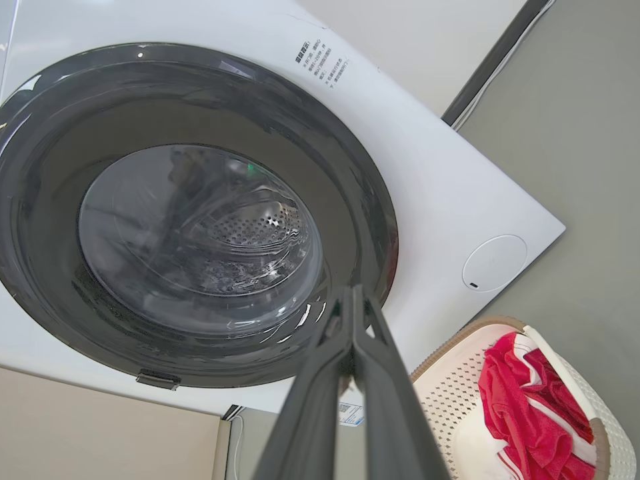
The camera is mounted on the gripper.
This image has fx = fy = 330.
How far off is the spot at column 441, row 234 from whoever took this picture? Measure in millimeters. Maybe 476 mm.
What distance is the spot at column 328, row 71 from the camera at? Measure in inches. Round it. It's about 14 in away.
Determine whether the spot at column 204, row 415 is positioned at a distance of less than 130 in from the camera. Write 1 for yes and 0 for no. 1
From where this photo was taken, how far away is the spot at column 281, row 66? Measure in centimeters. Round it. I'd say 35 cm.
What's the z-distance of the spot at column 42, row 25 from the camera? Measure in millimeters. About 316 mm.
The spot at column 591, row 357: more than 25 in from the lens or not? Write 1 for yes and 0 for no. 0
